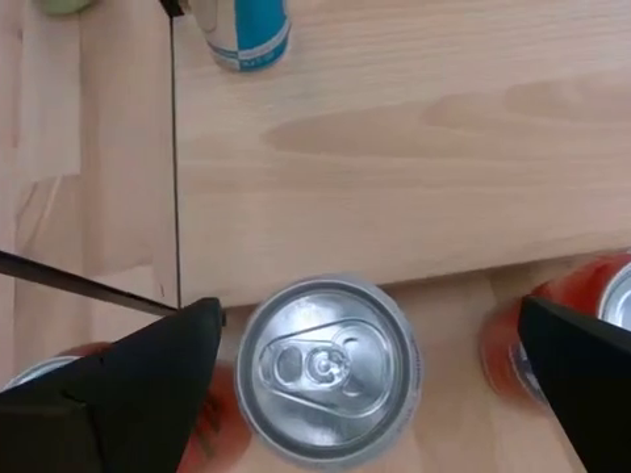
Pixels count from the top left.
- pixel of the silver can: (326, 368)
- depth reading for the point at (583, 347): 3.2 inches
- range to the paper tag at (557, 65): not in the image
